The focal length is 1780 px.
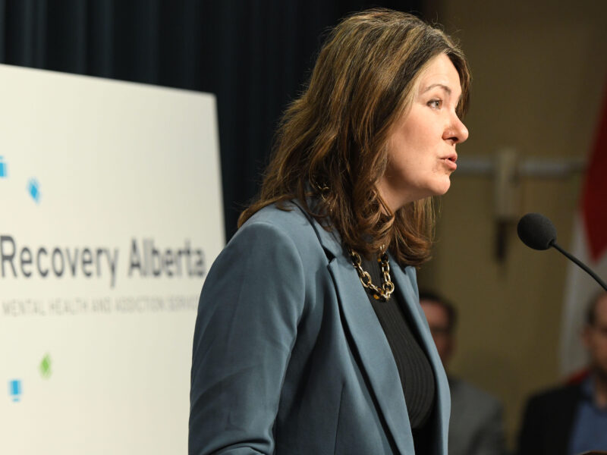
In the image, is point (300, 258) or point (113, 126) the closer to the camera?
point (300, 258)

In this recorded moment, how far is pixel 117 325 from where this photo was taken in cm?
533

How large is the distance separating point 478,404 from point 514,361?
165 centimetres

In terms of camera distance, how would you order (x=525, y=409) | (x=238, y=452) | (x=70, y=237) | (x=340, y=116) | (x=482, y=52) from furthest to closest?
(x=482, y=52) → (x=525, y=409) → (x=70, y=237) → (x=340, y=116) → (x=238, y=452)

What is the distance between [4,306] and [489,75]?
20.1ft

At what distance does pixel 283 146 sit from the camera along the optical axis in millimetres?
3346

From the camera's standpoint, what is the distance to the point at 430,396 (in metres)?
3.29

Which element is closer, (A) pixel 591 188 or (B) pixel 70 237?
(B) pixel 70 237

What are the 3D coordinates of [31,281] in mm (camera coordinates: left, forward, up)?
(737, 4836, -147)

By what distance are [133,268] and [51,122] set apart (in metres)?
0.59

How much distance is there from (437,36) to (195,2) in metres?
5.27

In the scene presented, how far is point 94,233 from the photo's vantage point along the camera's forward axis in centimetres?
525

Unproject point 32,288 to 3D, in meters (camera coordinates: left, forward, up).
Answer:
(0.73, 4.82, -0.17)

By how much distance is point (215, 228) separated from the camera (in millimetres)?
6227

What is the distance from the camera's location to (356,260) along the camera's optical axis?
10.5 feet

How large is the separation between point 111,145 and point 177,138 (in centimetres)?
57

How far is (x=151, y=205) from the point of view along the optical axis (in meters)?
5.71

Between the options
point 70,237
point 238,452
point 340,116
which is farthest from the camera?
point 70,237

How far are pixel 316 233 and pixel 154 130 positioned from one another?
2.84 metres

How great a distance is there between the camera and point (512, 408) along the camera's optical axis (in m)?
10.2

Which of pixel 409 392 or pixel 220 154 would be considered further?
pixel 220 154

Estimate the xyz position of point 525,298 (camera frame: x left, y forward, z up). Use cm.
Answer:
(-126, 1009, -40)

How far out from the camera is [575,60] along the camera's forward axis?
9844 millimetres
